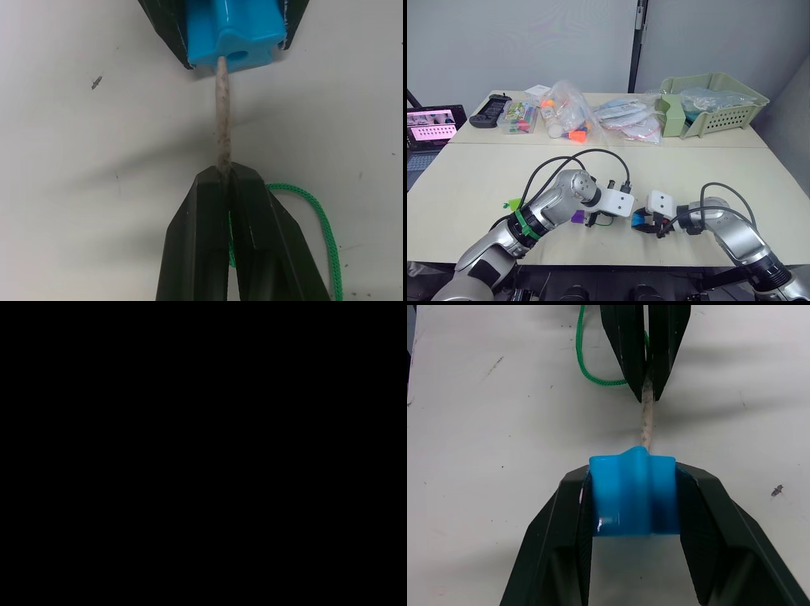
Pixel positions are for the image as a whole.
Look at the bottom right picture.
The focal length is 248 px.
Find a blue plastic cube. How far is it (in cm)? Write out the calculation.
Pixel: (634, 491)
Endpoints: (631, 448), (635, 535)
Apparent size = √((635 − 631)² + (535 − 448)²) = 87 px
Real size ≈ 2.9 cm
Distance from the camera = focal length × real size ÷ apparent size = 248 × 2.9 ÷ 87 = 8.3 cm
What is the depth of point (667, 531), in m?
0.083
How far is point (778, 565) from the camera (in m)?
0.057
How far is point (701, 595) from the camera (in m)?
0.069
